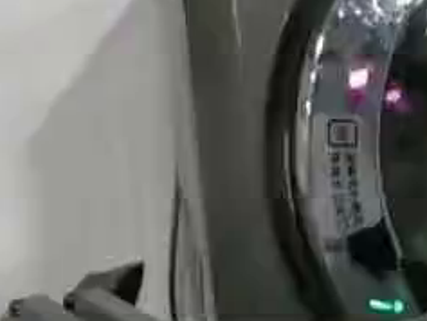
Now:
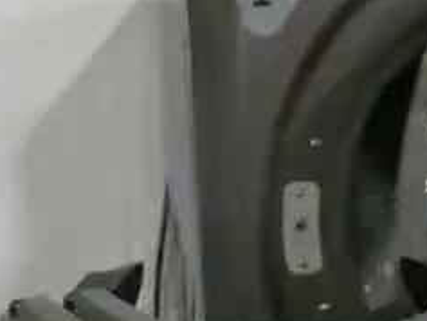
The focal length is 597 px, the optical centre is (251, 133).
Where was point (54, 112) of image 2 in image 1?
[61, 104]
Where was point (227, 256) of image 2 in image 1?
[230, 204]
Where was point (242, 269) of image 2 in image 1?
[245, 216]
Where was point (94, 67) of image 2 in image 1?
[98, 57]
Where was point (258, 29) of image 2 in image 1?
out of view
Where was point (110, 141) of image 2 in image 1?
[118, 130]
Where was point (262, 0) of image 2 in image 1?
out of view
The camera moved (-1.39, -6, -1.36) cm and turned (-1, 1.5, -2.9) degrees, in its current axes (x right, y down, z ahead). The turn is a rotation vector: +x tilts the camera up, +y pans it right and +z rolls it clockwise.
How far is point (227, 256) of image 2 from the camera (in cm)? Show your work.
Same point in image 1: (230, 204)
Lens distortion: small
With the camera's turn undone = (230, 204) rotated by (1, -1.5, 2.9) degrees = (211, 192)
Shift in y = 192 − 256 = -64 px
Pixels from centre = 192 − 133 = 59 px
Depth = (focal length × move down − pixels from centre × move ahead) ÷ shift = (597 × (-6) − 59 × (-1.36)) ÷ (-64) = (-3582 − (-80.24)) ÷ (-64) = -3501.76 ÷ (-64) = 54.7 cm
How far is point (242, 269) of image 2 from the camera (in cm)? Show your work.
Same point in image 1: (245, 216)
Lens distortion: small
With the camera's turn undone = (245, 216) rotated by (1, -1.5, 2.9) degrees = (225, 205)
Shift in y = 205 − 269 = -64 px
Pixels from centre = 205 − 133 = 72 px
Depth = (focal length × move down − pixels from centre × move ahead) ÷ shift = (597 × (-6) − 72 × (-1.36)) ÷ (-64) = (-3582 − (-97.92)) ÷ (-64) = -3484.08 ÷ (-64) = 54.4 cm
